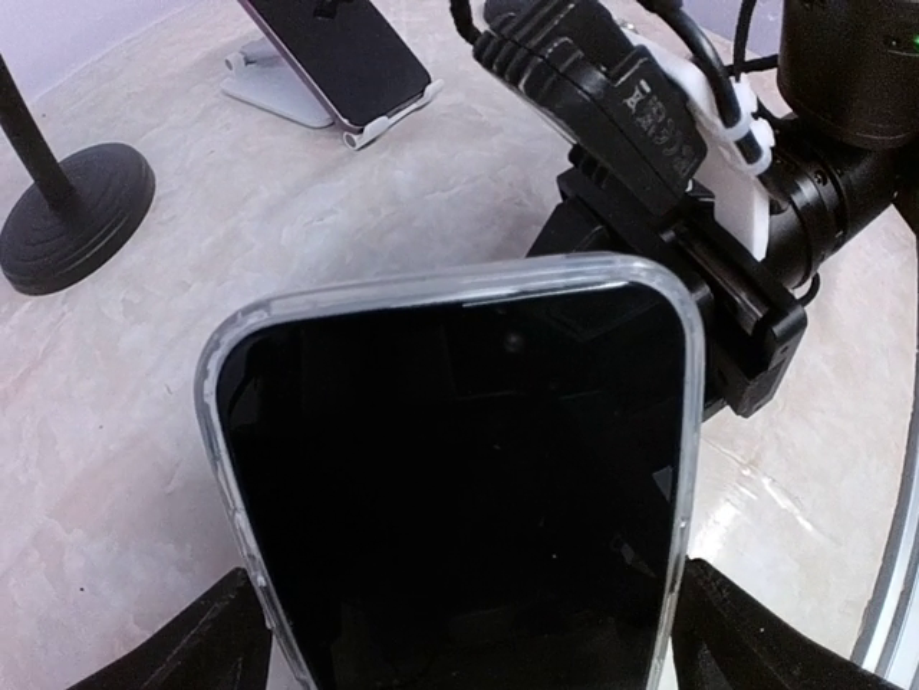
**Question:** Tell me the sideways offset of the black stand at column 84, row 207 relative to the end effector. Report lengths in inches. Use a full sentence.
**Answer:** Seen from the wrist camera, the black stand at column 84, row 207 is offset from the fingertips by 8.4 inches left.

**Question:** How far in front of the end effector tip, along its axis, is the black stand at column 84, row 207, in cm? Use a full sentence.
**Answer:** Along where the gripper points, the separation between its tips and the black stand at column 84, row 207 is 17.4 centimetres.

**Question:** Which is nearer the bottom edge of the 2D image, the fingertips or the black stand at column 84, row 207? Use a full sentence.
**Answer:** The fingertips are closer to the bottom edge than the black stand at column 84, row 207.

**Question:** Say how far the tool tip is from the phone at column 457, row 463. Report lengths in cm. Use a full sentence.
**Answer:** Distance from the claw tips to the phone at column 457, row 463 is estimated at 3.9 centimetres.

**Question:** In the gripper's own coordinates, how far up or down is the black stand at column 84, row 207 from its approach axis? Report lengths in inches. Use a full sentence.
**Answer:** The up/down offset of the black stand at column 84, row 207 from the tool axis, in the tool frame, is 2.3 inches up.

